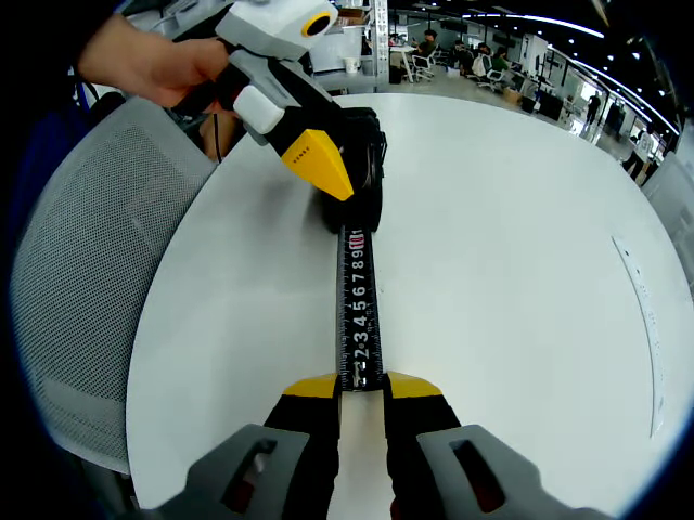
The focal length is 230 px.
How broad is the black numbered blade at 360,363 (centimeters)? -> 2.3 centimeters
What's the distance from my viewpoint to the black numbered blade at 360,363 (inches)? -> 4.6 inches
